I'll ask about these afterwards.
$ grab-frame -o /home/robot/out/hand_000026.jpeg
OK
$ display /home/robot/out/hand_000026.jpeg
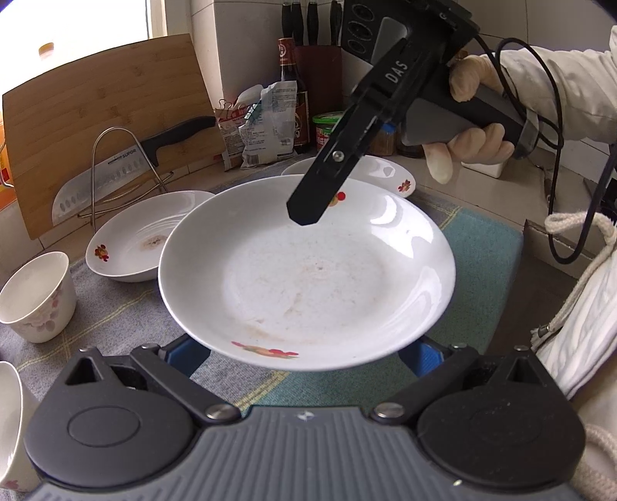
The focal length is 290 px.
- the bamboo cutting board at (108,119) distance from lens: 31.0 cm
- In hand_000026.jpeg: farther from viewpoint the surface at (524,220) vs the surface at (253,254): the surface at (524,220)
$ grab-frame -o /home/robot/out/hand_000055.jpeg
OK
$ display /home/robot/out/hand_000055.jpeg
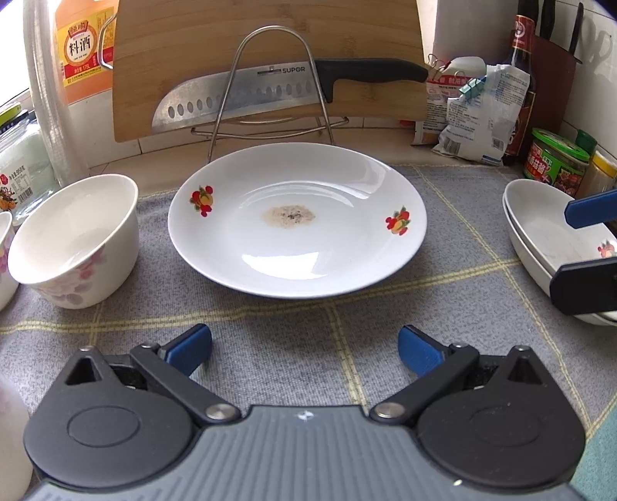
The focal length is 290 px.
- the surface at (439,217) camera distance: 23.2 cm
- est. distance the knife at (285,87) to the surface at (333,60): 5.5 cm
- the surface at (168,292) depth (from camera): 16.9 cm
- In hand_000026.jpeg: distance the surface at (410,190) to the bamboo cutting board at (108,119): 43.9 cm
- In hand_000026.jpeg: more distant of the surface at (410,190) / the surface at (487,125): the surface at (410,190)
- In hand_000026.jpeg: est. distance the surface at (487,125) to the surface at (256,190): 17.5 cm
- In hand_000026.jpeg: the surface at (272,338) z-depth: 13.5 cm
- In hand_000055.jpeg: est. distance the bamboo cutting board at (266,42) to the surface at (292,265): 22.2 cm
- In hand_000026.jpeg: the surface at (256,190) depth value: 20.9 cm
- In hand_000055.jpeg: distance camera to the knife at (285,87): 24.2 cm
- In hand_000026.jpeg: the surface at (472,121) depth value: 15.1 cm
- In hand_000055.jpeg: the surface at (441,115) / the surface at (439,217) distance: 19.1 cm
